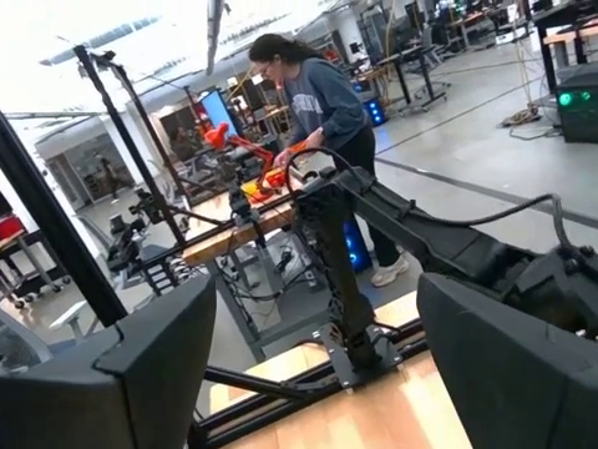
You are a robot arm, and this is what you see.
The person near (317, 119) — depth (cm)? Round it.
222 centimeters

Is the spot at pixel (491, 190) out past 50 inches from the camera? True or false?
true

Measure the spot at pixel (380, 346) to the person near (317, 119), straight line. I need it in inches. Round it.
64 inches

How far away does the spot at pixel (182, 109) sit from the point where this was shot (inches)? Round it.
197 inches

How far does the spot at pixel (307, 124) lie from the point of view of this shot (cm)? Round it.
226 centimeters

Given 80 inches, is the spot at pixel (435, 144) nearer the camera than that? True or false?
false

